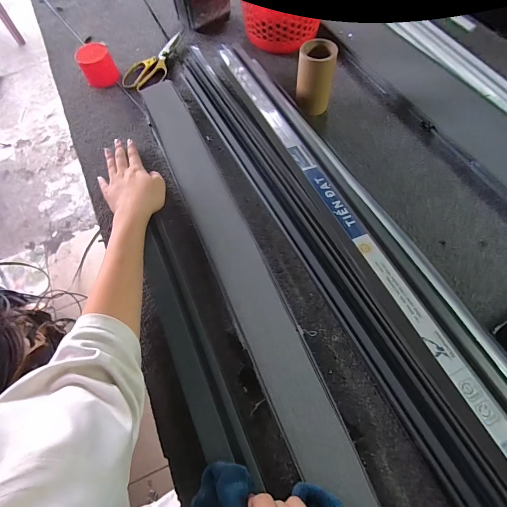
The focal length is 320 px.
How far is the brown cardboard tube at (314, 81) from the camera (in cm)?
54.9
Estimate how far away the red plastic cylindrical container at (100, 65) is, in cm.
62.4
